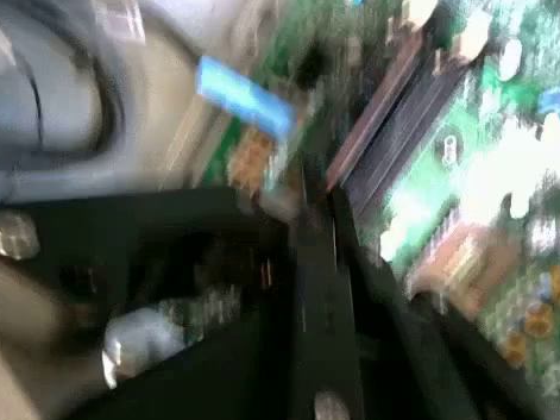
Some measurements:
1. I want to know how far the spot at (125, 58) is from the camera. Use millimetres.
Looks like 179 millimetres.
2. Which of these two is further from the camera: the spot at (259, 45), the spot at (275, 326)?
The spot at (259, 45) is the more distant one.
3. How long would a straight line from the spot at (275, 326) to the spot at (259, 45) be? Use millimetres.
That's roughly 121 millimetres.
4. camera to the spot at (247, 258) distance pls
Use millimetres.
Close to 111 millimetres.
